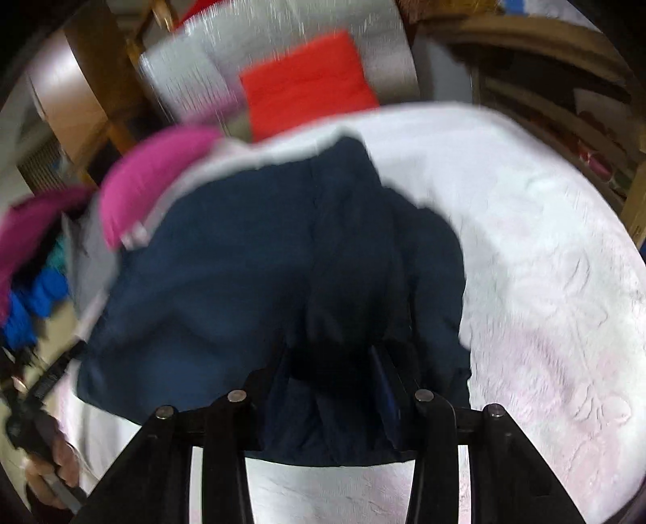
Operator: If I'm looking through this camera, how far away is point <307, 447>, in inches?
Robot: 4.5 inches.
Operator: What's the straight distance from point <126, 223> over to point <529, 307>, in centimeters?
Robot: 72.2 centimeters.
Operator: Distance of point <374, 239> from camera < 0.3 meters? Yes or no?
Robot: Yes.
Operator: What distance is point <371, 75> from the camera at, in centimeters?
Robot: 60.9 centimeters.
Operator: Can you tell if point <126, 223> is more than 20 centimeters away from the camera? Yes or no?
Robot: Yes.
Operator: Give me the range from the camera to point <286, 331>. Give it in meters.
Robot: 0.137 meters.
